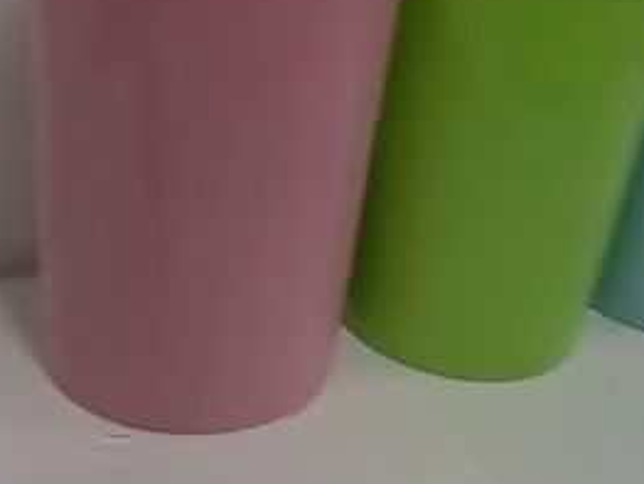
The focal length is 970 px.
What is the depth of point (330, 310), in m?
0.472
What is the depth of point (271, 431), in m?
0.462
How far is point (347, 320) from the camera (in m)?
0.549
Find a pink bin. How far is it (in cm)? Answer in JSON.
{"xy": [207, 111], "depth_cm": 37.1}
